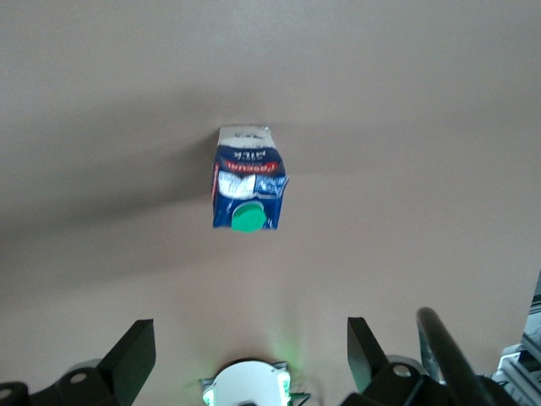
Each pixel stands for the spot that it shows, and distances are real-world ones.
The point at (67, 149) and the point at (416, 335) sit about 77.0 cm from each other.
In the comparison between the point at (204, 164) and the point at (416, 335), the closer to the camera is the point at (204, 164).
The distance from the camera to the point at (413, 178) is 56.2 cm.
